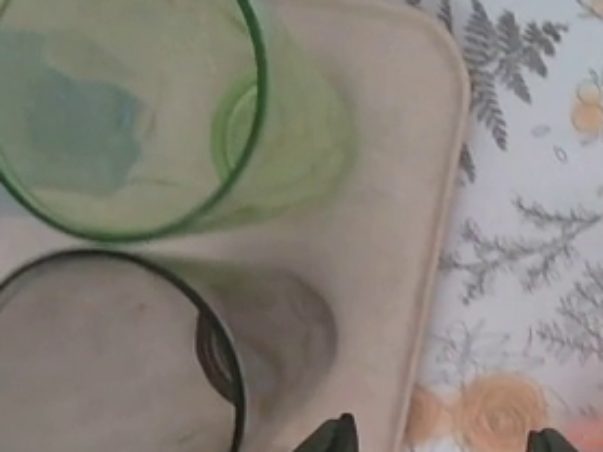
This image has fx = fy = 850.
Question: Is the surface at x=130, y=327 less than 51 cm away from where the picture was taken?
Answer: Yes.

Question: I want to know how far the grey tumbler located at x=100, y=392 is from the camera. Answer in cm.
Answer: Somewhere near 25.4 cm.

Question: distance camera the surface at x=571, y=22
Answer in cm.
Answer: Depth: 33.8 cm.

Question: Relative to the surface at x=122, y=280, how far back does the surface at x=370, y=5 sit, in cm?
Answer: Roughly 10.9 cm.

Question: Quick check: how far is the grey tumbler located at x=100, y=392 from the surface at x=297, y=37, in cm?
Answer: 17.8 cm or so.

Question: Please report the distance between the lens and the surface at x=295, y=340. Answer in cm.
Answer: Roughly 28.8 cm from the viewpoint.

